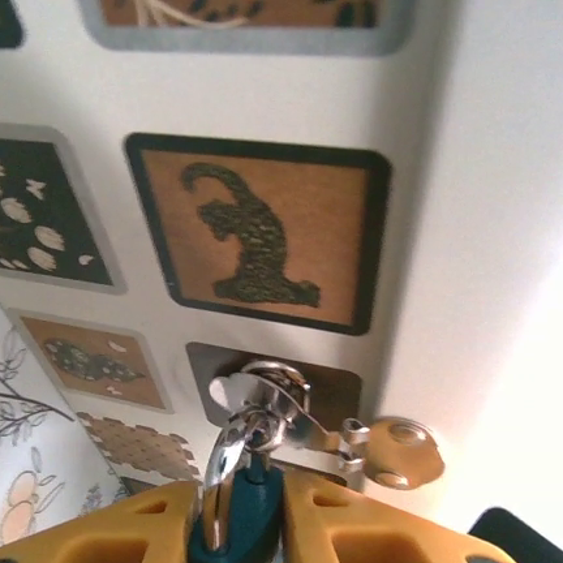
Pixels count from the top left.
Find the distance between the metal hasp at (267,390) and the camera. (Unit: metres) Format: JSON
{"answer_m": 0.08}
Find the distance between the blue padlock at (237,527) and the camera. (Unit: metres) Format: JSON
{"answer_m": 0.07}
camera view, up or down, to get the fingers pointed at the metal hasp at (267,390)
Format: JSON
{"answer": "up"}
